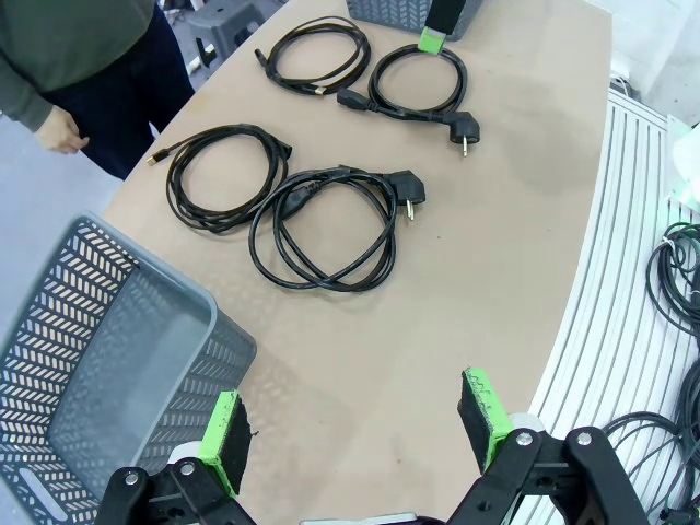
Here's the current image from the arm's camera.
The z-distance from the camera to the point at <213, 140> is 20in.
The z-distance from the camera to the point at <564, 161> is 18in.
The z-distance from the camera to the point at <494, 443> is 4in.
